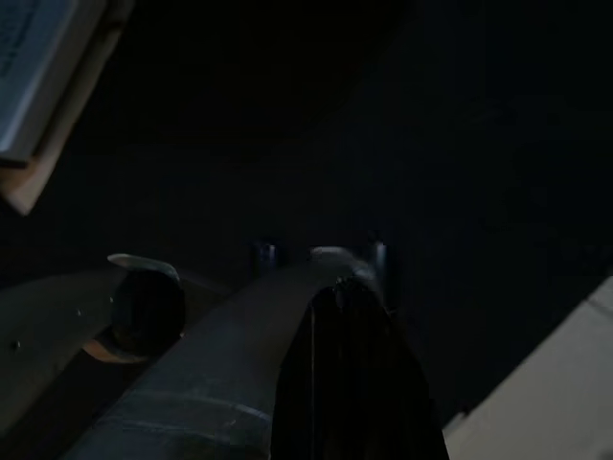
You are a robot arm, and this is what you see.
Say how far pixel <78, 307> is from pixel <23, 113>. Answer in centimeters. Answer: 66.9 centimeters
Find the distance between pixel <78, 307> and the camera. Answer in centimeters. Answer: 30.6 centimeters
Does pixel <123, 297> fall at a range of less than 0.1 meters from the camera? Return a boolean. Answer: False
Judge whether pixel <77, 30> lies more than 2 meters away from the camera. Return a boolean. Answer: False
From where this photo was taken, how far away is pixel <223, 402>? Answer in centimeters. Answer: 11.3 centimeters
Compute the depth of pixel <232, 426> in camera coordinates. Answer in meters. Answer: 0.108 meters
